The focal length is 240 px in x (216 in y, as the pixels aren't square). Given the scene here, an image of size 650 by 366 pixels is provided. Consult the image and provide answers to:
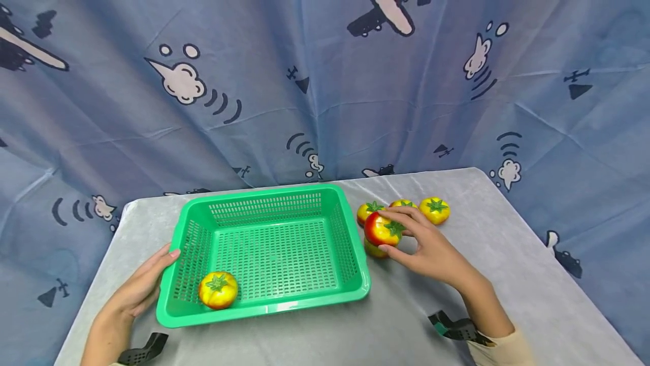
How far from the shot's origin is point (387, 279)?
51.2cm

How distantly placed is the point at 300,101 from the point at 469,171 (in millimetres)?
548

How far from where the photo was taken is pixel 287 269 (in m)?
0.523

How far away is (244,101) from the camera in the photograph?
19.36 inches

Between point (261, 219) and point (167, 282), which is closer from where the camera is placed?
point (167, 282)

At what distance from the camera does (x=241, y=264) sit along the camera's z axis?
1.758 feet

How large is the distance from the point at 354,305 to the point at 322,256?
12.3 cm

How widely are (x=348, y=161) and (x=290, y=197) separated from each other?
0.660 feet

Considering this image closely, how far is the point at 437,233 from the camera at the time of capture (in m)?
0.379

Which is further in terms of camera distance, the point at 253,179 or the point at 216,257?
the point at 253,179

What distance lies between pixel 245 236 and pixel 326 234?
19.2 centimetres

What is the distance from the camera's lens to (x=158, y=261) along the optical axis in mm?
423

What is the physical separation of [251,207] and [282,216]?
0.260 feet

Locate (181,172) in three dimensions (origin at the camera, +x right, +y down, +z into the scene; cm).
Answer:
(-33.6, -3.1, 61.1)

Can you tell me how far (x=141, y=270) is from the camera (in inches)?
16.28

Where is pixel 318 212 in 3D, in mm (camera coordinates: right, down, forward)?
(9, 78, 589)

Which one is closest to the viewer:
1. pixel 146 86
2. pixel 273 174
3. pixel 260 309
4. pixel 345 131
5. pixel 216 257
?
pixel 260 309

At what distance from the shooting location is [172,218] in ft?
2.033

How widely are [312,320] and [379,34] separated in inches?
23.60

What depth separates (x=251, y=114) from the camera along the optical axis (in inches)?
20.35

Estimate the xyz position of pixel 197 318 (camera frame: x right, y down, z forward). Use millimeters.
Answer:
(-180, 230, 373)

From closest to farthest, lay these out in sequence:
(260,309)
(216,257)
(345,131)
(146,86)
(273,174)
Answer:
(260,309) < (146,86) < (216,257) < (345,131) < (273,174)
